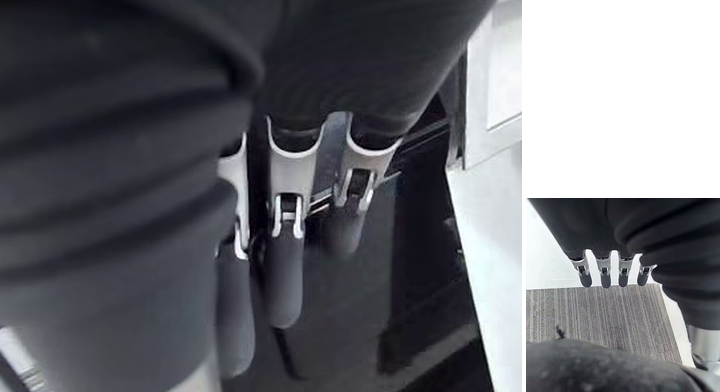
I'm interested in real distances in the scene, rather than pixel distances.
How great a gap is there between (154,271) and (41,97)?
0.090 ft

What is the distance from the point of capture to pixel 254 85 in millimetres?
72

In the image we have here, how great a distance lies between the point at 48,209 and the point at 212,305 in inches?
1.53

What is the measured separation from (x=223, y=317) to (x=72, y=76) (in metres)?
0.071

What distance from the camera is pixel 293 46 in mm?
74

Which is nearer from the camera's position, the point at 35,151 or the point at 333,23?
the point at 35,151

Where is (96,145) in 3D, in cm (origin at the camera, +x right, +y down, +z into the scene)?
(-2.1, -0.7, 5.1)

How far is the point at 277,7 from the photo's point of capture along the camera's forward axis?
66 mm

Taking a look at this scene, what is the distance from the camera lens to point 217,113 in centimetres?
6.4

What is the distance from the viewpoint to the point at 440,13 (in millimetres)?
70

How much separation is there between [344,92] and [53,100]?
0.059m

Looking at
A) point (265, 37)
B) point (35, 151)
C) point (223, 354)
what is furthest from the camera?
point (223, 354)

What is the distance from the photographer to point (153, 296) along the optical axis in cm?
5.9

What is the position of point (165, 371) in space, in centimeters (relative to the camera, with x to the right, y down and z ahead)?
(-1.6, 3.0, 6.5)

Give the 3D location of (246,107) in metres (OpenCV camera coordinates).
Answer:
(-0.003, -0.015, 0.071)

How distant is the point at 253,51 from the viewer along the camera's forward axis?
0.068 meters

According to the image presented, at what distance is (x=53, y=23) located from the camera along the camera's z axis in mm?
47

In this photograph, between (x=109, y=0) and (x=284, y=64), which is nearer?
(x=109, y=0)

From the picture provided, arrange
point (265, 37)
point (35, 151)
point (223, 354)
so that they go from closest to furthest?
point (35, 151), point (265, 37), point (223, 354)

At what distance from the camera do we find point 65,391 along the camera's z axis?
0.061 m

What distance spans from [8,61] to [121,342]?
0.132 feet
